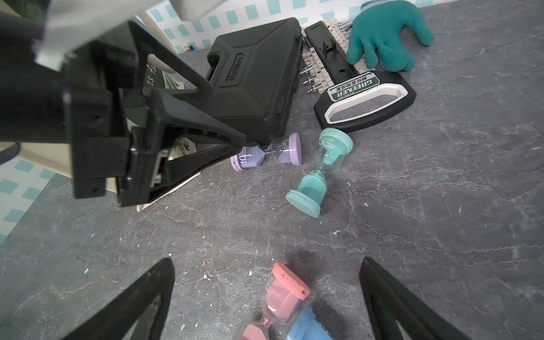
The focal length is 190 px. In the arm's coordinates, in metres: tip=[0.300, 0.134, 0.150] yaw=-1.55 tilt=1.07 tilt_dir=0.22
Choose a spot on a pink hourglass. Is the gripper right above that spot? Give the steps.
Pink hourglass: at (282, 297)
Where the gripper would land: (308, 285)
Error right in the picture ≈ -0.024 m
Error up in the picture ≈ -0.010 m
Picture right, in the arm's axes = (cos(yaw), sin(yaw)) = (cos(-1.55), sin(-1.55)) = (0.021, -1.000)
Picture up, in the arm's axes = (-sin(yaw), cos(yaw)) = (1.000, 0.021)
Move = error right × picture right + error up × picture up = -0.024 × (0.021, -1.000) + (-0.010) × (1.000, 0.021) = (-0.011, 0.024) m
New position = tip + move = (0.300, 0.134) + (-0.011, 0.024) = (0.289, 0.158) m
Length of the move = √((-0.011)² + 0.024²) = 0.026 m
Lined up (within 0.02 m)? 0.026 ≥ 0.02, so no
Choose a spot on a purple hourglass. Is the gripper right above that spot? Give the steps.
Purple hourglass: at (268, 152)
Where the gripper would land: (308, 285)
Error right in the picture ≈ -0.049 m
Error up in the picture ≈ 0.174 m
Picture right, in the arm's axes = (cos(yaw), sin(yaw)) = (cos(-1.55), sin(-1.55)) = (0.021, -1.000)
Picture up, in the arm's axes = (-sin(yaw), cos(yaw)) = (1.000, 0.021)
Move = error right × picture right + error up × picture up = -0.049 × (0.021, -1.000) + 0.174 × (1.000, 0.021) = (0.173, 0.053) m
New position = tip + move = (0.300, 0.134) + (0.173, 0.053) = (0.473, 0.187) m
Length of the move = √(0.173² + 0.053²) = 0.181 m
Lined up (within 0.02 m)? 0.181 ≥ 0.02, so no
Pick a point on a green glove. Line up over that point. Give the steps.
Green glove: at (386, 34)
Where the gripper would land: (308, 285)
Error right in the picture ≈ 0.164 m
Error up in the picture ≈ 0.330 m
Picture right, in the arm's axes = (cos(yaw), sin(yaw)) = (cos(-1.55), sin(-1.55)) = (0.021, -1.000)
Picture up, in the arm's axes = (-sin(yaw), cos(yaw)) = (1.000, 0.021)
Move = error right × picture right + error up × picture up = 0.164 × (0.021, -1.000) + 0.330 × (1.000, 0.021) = (0.333, -0.157) m
New position = tip + move = (0.300, 0.134) + (0.333, -0.157) = (0.633, -0.023) m
Length of the move = √(0.333² + (-0.157)²) = 0.368 m
Lined up before moving (within 0.02 m)? 0.368 ≥ 0.02, so no
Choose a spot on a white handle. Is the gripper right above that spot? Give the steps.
White handle: at (365, 100)
Where the gripper would land: (308, 285)
Error right in the picture ≈ 0.107 m
Error up in the picture ≈ 0.219 m
Picture right, in the arm's axes = (cos(yaw), sin(yaw)) = (cos(-1.55), sin(-1.55)) = (0.021, -1.000)
Picture up, in the arm's axes = (-sin(yaw), cos(yaw)) = (1.000, 0.021)
Move = error right × picture right + error up × picture up = 0.107 × (0.021, -1.000) + 0.219 × (1.000, 0.021) = (0.221, -0.102) m
New position = tip + move = (0.300, 0.134) + (0.221, -0.102) = (0.521, 0.032) m
Length of the move = √(0.221² + (-0.102)²) = 0.243 m
Lined up (within 0.02 m)? 0.243 ≥ 0.02, so no
